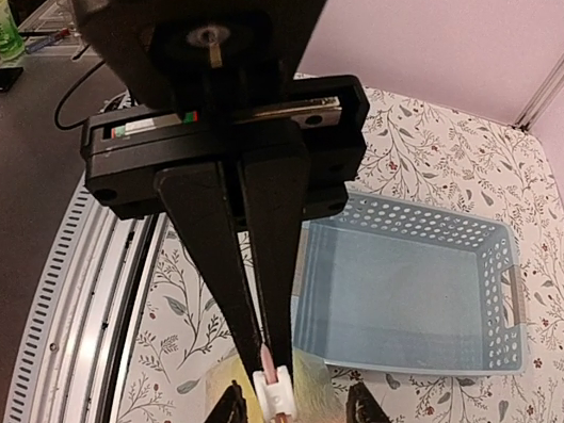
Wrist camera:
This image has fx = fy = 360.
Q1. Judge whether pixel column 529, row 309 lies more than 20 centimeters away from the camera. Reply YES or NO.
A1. YES

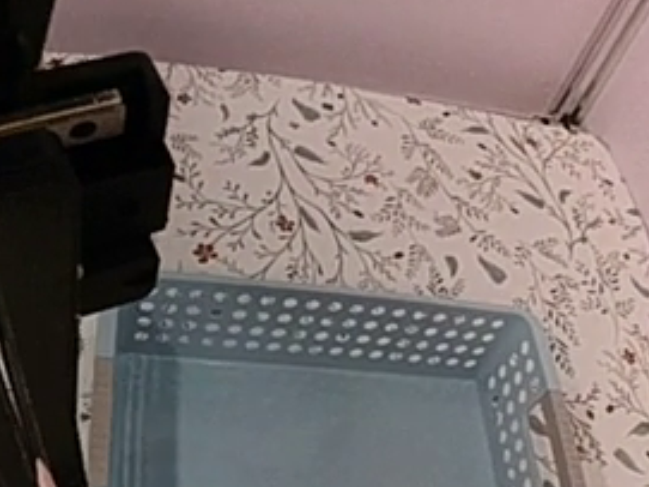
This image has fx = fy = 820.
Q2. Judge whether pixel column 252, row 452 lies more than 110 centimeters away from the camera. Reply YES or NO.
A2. NO

